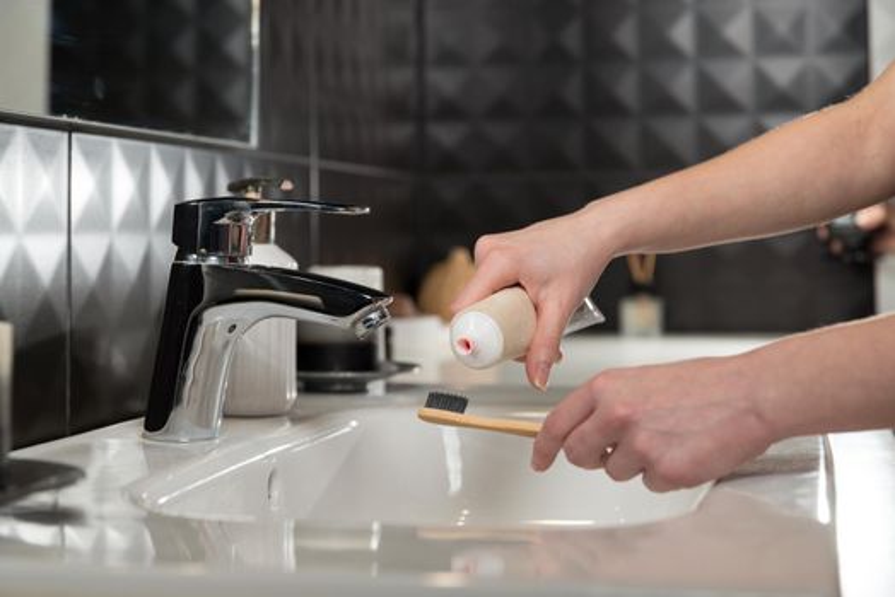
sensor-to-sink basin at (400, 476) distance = 1.3 m
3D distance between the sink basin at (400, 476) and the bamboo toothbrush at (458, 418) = 0.2 m
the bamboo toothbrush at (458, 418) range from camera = 1.1 m
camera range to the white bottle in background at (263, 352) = 1.3 m
